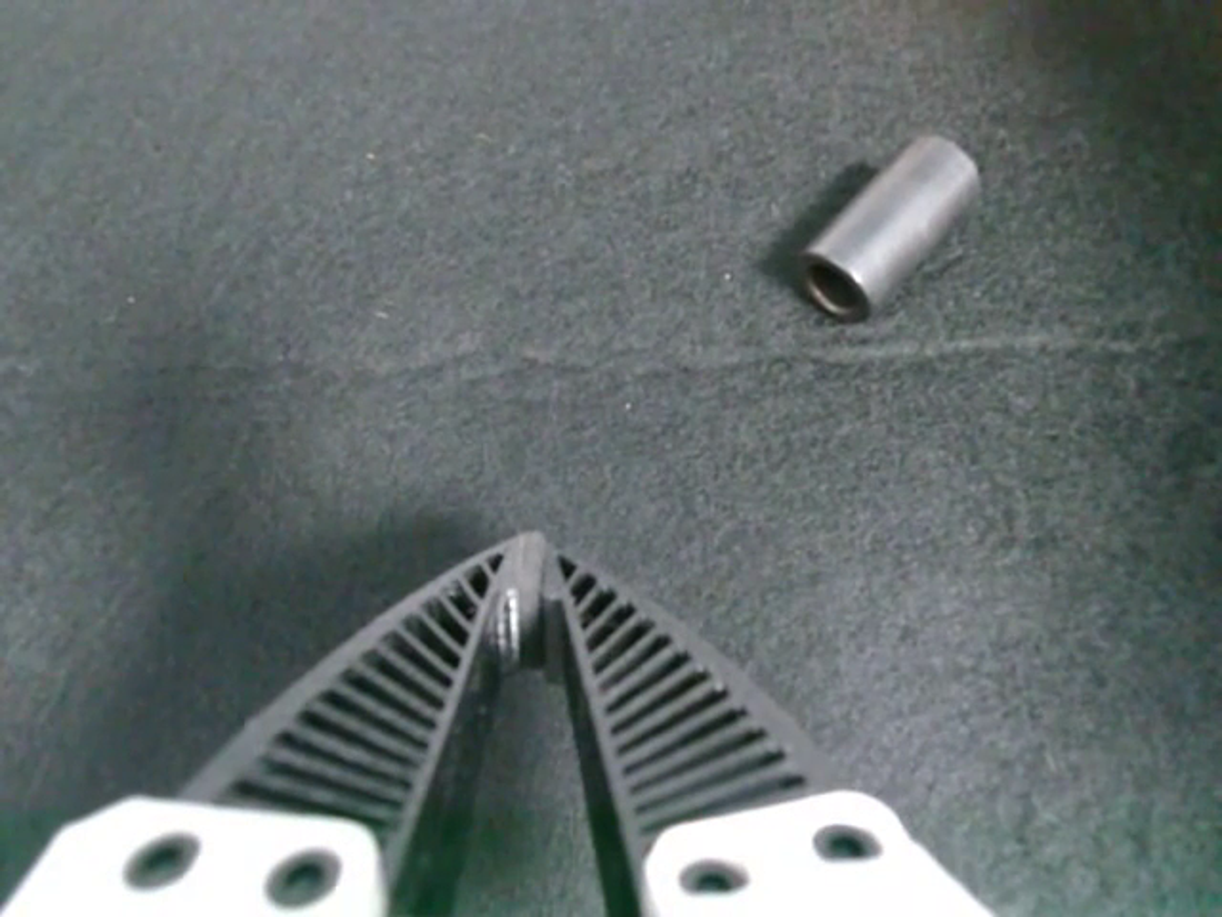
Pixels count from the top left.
Poking the black cloth near (289, 287) so it moves away from the image's vertical centre line: right or left side?
=> right
A puck slides from the black cloth near (289, 287) horizontally toward the left border of the image. Will it go over the image's central vertical line?
=> no
